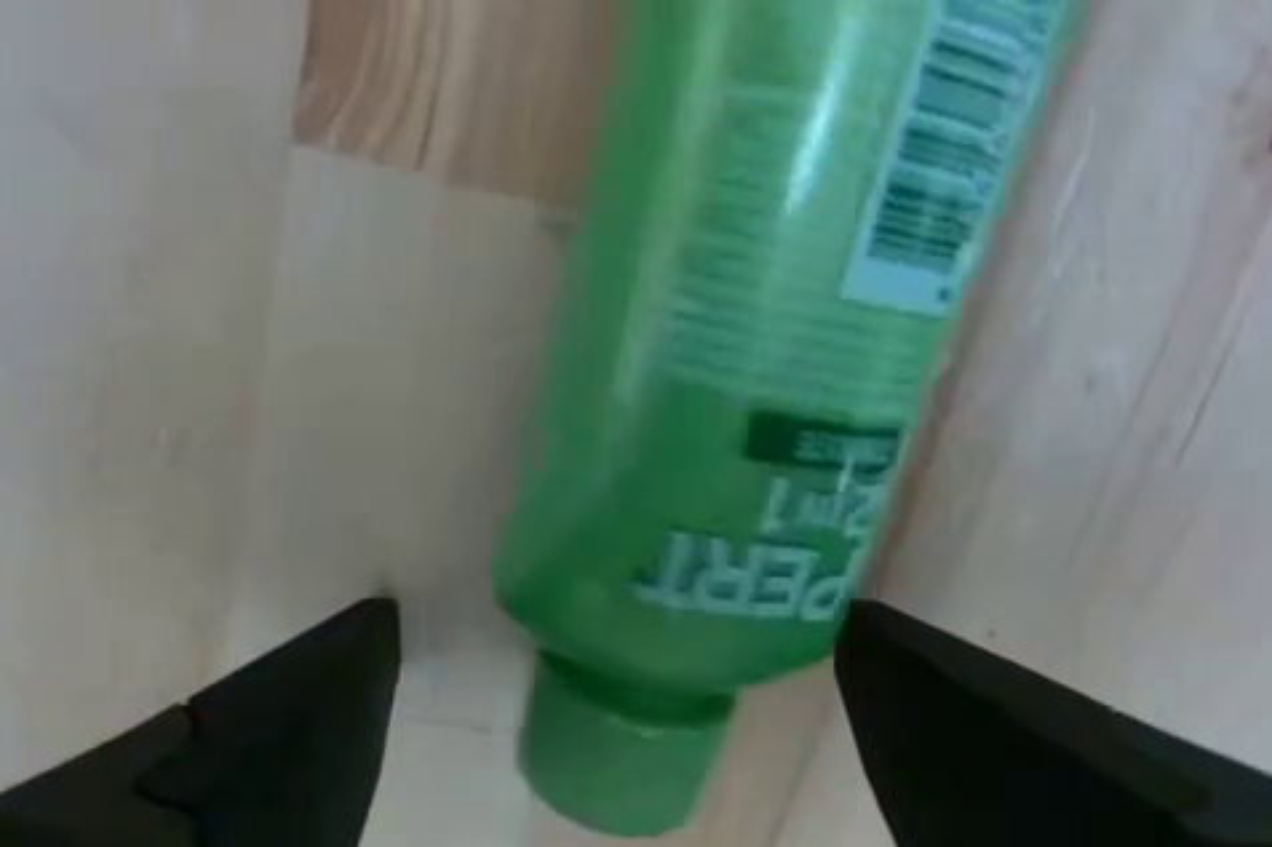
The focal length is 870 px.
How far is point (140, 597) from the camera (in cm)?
10.2
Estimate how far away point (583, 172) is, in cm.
8.6
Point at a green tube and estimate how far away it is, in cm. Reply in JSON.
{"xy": [821, 121], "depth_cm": 6.4}
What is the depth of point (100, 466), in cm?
9.6
